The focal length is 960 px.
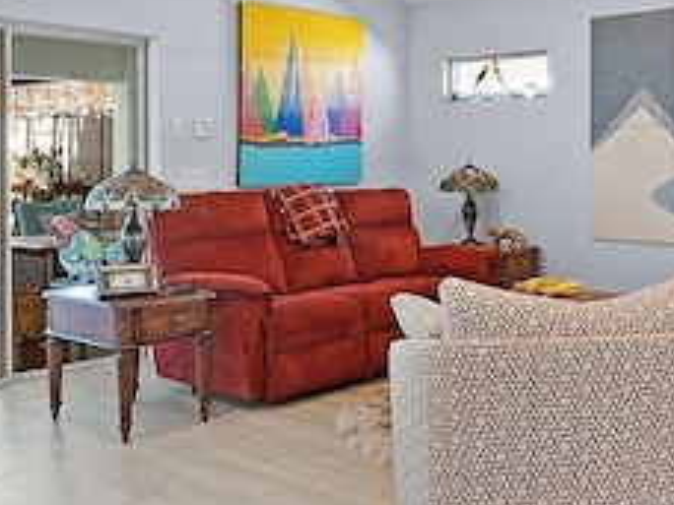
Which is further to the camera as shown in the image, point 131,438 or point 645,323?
point 131,438

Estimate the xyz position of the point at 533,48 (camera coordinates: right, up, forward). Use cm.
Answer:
(141, 146, 669)

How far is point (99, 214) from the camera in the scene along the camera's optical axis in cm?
575

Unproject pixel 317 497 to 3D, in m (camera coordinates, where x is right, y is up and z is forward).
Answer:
(-0.06, -0.88, 3.59)

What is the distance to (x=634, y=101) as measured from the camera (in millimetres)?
6124

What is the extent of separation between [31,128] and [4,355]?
1.28 meters

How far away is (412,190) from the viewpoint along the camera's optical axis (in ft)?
24.8

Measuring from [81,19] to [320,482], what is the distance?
316 centimetres

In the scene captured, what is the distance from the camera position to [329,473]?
12.7 ft

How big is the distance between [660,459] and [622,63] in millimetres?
4277

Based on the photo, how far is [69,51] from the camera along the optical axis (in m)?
5.63

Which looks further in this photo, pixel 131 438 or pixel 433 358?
pixel 131 438

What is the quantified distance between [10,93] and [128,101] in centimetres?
75

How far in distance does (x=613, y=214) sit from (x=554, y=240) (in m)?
0.53

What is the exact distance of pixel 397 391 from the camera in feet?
9.08

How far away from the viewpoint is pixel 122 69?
5.88 m

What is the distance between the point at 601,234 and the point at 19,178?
3.66m

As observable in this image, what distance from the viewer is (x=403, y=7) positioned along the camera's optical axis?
7.43 m

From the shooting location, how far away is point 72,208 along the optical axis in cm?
577

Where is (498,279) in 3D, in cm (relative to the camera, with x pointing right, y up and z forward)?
(106, -16, 619)
